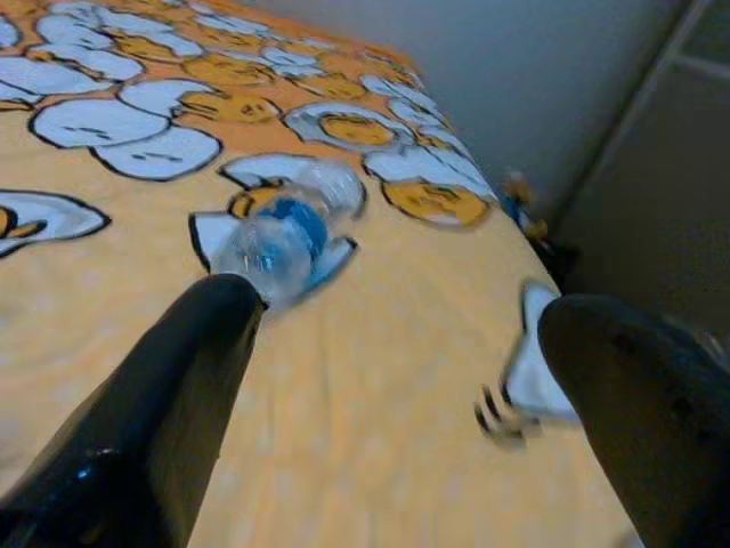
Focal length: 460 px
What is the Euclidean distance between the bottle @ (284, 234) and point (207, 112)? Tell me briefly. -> From the bottle @ (284, 234) to point (207, 112) it is 339 mm.
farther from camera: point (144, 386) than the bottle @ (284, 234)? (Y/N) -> N
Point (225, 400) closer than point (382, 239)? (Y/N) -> Y
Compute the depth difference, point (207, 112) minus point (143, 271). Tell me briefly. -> Behind point (143, 271), at a greater camera distance, sits point (207, 112), by 260 mm.
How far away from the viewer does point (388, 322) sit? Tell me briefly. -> Along the camera's viewing axis, point (388, 322) is 337 mm out.
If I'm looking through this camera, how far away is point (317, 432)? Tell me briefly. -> The z-distance from the camera to point (317, 432) is 256 mm.
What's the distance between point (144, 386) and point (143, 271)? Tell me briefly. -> The direct distance between point (144, 386) and point (143, 271) works out to 283 mm.
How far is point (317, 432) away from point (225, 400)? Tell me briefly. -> Taking depth into account, point (317, 432) and point (225, 400) are 181 mm apart.
